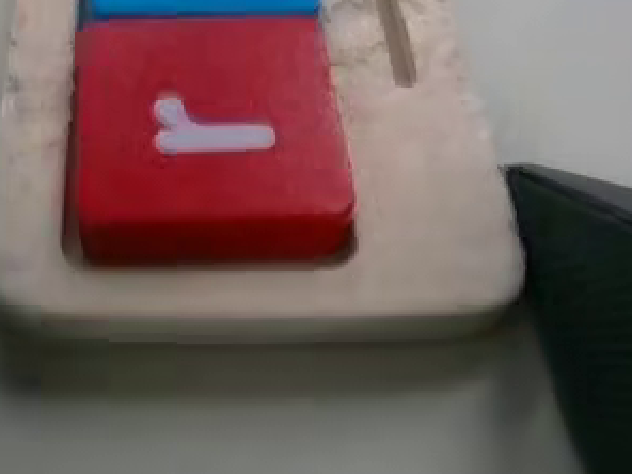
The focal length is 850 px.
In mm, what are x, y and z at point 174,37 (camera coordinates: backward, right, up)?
(-104, -18, 25)

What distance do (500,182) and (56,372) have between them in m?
0.057

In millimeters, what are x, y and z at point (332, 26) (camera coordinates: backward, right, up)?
(-116, 2, 29)

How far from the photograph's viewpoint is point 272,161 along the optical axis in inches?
3.74

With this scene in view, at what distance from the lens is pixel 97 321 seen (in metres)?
0.090

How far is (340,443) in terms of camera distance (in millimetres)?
98

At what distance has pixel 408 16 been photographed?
0.389 ft

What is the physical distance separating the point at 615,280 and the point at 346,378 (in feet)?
0.104

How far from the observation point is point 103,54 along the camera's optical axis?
0.101m

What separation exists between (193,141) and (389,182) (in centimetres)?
2.4

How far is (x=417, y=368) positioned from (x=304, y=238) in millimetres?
21

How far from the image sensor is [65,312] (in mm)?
88

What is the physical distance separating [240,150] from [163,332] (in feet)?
0.073

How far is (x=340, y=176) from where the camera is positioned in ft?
0.312

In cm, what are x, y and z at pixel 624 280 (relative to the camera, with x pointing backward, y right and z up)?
(-8.3, 2.8, -0.4)

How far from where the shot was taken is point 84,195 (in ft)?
0.294

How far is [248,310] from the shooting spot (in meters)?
0.092
